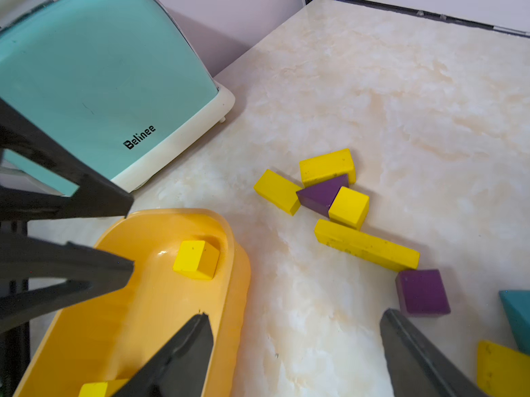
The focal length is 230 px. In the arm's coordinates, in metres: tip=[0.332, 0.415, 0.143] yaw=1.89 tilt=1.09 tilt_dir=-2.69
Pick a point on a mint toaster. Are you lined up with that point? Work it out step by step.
Mint toaster: pixel (94, 81)
Spot straight below the gripper: (332, 346)
Offset right in the image ~ -0.234 m
Offset up in the image ~ 0.233 m
Image right, in the arm's axes = (cos(yaw), sin(yaw)) = (cos(1.89), sin(1.89)) = (-0.314, 0.949)
Image up, in the arm's axes = (-sin(yaw), cos(yaw)) = (-0.949, -0.314)
Move = offset right * image right + offset up * image up = -0.234 * (-0.314, 0.949) + 0.233 * (-0.949, -0.314) = (-0.148, -0.295) m
Target = tip + move = (0.332, 0.415) + (-0.148, -0.295) = (0.184, 0.120) m
Distance to move = sqrt((-0.148)**2 + (-0.295)**2) = 0.330 m
Lined up (within 0.02 m)? 0.330 >= 0.02, so no
